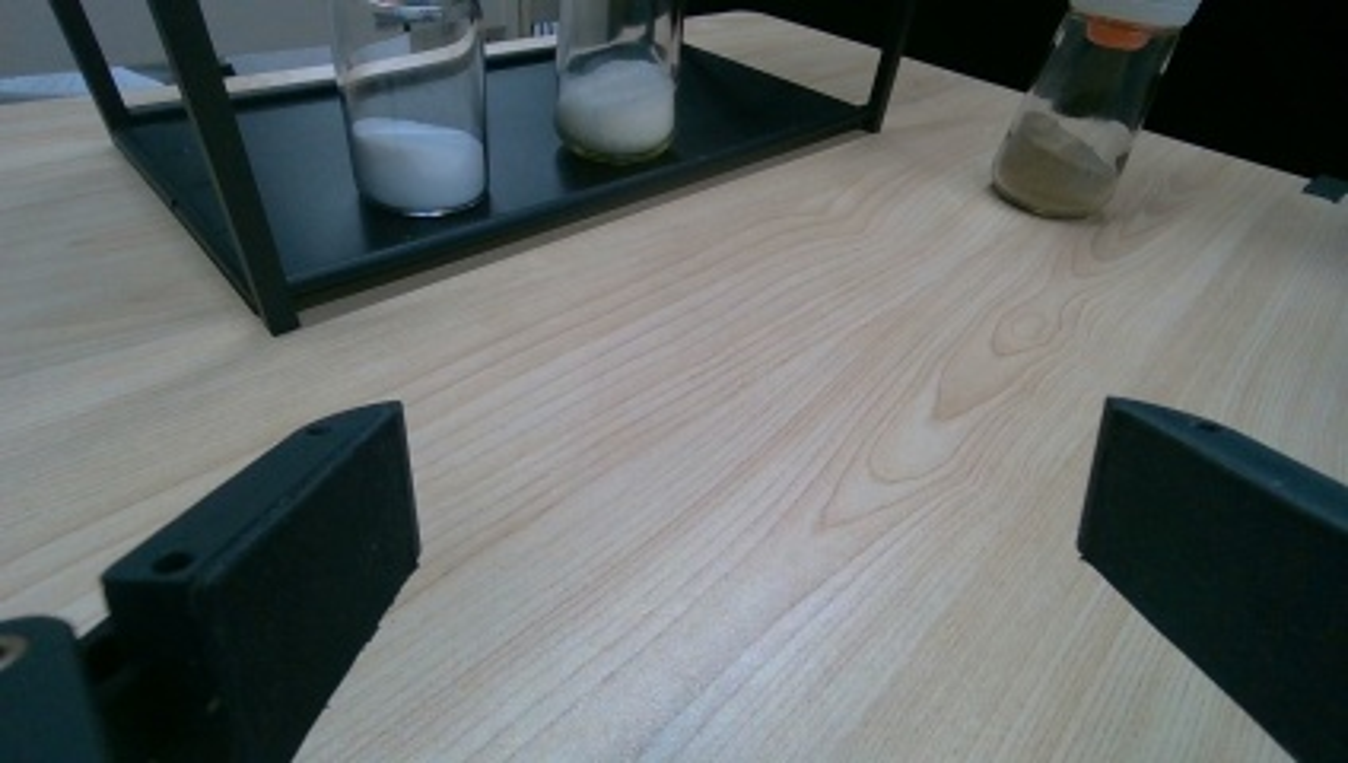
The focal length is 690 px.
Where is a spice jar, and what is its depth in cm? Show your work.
Position in the image: (1092, 109)
Opposite edges: (1040, 73), (1144, 121)
Size in the image = √((1144 − 1040)² + (121 − 73)²) = 115 px
Real size ≈ 5.8 cm
Distance from the camera = focal length × real size ÷ size in the image = 690 × 5.8 ÷ 115 = 34.8 cm
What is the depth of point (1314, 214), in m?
0.465
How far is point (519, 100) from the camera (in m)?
0.432
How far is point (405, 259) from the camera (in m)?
0.277
